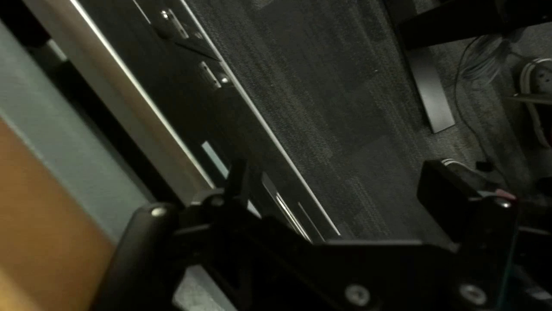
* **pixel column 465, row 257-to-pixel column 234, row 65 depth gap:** 95 centimetres
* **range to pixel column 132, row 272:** 8 centimetres
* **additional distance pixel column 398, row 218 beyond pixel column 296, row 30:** 18 centimetres
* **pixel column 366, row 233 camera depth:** 120 centimetres
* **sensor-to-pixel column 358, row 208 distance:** 117 centimetres
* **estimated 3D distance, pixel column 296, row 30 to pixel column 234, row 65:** 23 centimetres
